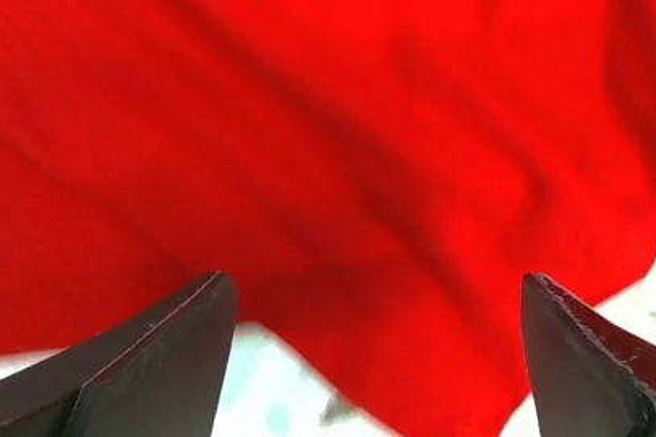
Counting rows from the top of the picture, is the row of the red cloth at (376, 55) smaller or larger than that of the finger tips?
Smaller.

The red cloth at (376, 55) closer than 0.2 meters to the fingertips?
Yes.

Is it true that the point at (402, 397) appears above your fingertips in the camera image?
No.

